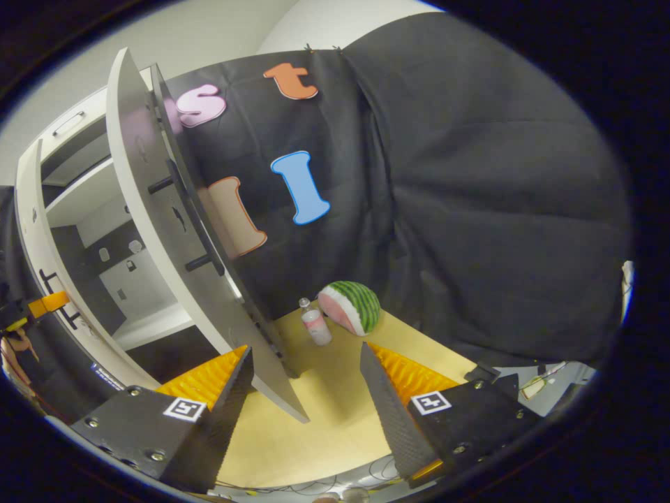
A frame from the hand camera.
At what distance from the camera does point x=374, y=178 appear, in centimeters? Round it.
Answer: 97 centimeters
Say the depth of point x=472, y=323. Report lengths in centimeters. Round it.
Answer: 91 centimeters
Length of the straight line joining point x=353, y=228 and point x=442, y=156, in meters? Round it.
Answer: 0.53 meters
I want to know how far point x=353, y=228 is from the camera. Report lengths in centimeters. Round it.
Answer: 102 centimeters
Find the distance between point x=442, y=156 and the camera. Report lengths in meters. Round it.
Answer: 0.70 meters
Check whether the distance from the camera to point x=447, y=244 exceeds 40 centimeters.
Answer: yes
